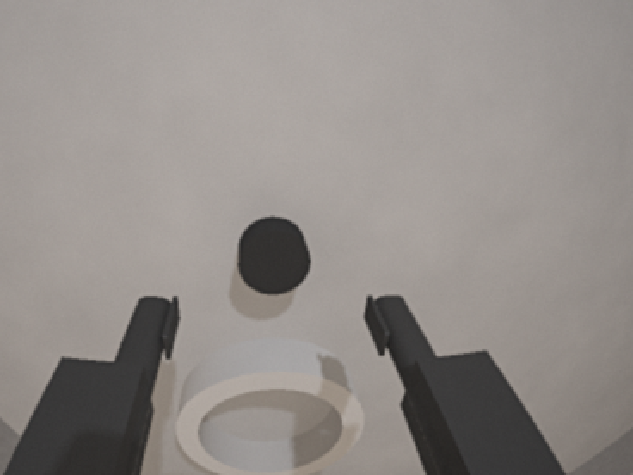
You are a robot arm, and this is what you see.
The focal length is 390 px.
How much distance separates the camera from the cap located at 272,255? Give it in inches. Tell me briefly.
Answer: 6.0 inches, roughly.
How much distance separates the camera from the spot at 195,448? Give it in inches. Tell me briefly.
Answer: 7.3 inches, roughly.
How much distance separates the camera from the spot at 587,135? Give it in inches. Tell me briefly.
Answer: 6.8 inches, roughly.
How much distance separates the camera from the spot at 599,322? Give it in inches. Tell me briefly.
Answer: 9.4 inches, roughly.
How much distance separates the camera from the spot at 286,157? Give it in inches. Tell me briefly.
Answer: 6.0 inches, roughly.
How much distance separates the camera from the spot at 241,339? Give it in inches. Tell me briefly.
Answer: 7.3 inches, roughly.
